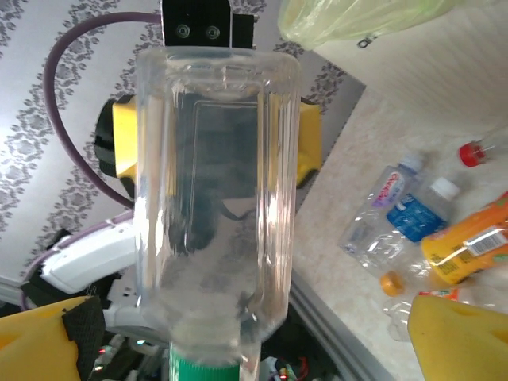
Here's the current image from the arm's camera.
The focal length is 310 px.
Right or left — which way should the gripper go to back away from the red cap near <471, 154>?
left

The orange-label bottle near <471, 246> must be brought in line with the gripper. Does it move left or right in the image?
left

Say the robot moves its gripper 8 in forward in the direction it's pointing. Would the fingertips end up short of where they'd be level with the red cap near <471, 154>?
yes

